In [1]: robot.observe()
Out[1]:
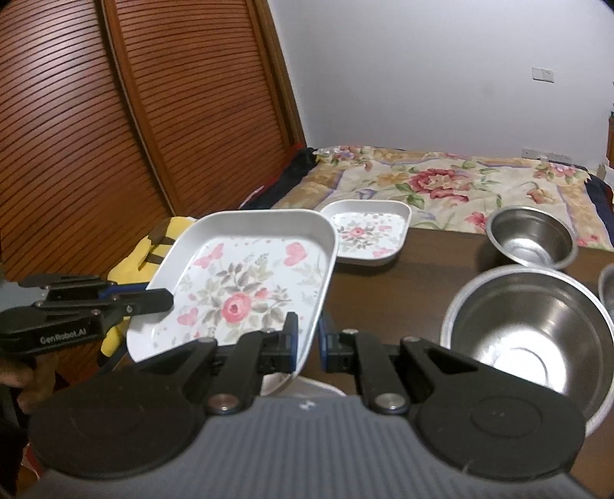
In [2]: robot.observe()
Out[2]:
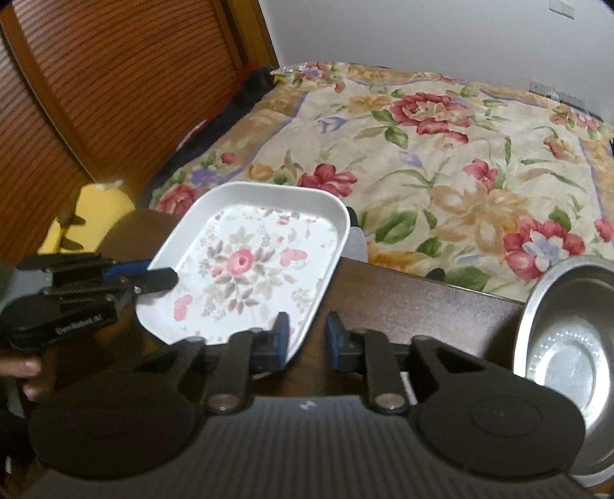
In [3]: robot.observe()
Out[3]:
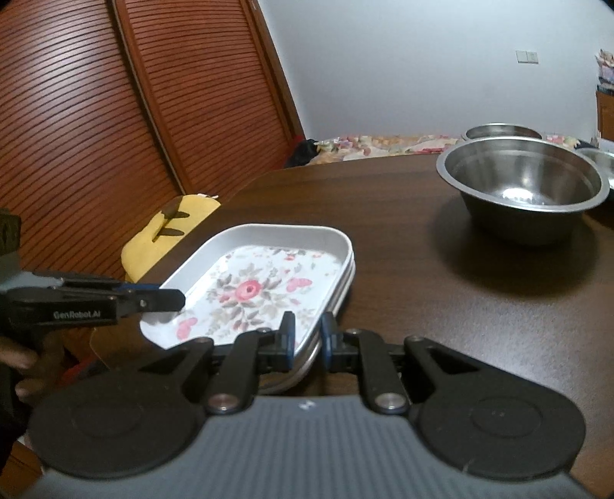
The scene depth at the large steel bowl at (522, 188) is 230 millimetres.
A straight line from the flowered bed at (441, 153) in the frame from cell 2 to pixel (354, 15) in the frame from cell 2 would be 1334 millimetres long.
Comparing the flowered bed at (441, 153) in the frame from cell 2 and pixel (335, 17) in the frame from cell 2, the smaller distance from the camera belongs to the flowered bed at (441, 153) in the frame from cell 2.
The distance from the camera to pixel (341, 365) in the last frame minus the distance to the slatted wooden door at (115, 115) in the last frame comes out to -561 millimetres.
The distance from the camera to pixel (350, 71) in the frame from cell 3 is 1799 millimetres.
